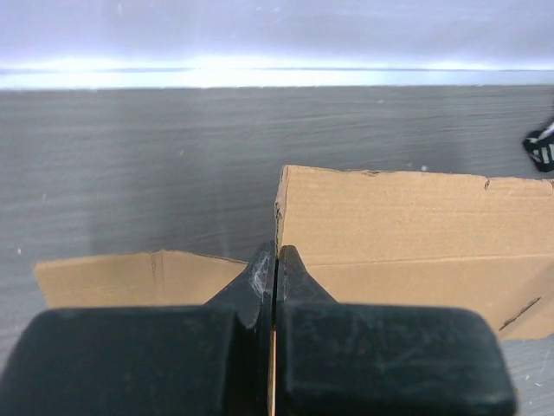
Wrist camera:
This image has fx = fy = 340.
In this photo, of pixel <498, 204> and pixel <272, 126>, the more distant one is pixel <272, 126>.
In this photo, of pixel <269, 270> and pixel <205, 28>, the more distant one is pixel <205, 28>.
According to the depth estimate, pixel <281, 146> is 0.373 metres from the camera.
